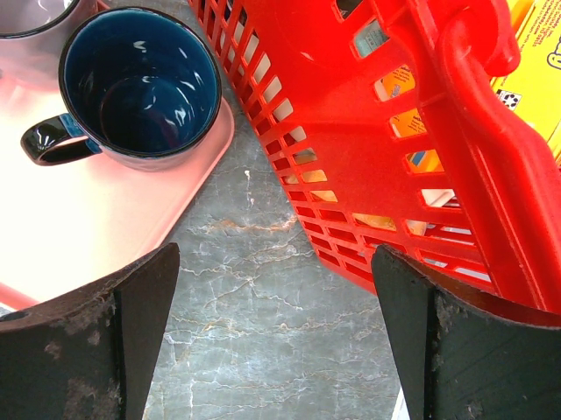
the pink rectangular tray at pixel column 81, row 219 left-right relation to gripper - left
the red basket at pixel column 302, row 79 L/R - right
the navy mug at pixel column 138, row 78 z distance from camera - 26.4 cm
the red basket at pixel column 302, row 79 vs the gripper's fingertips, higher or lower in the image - higher
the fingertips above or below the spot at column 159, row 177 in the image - below
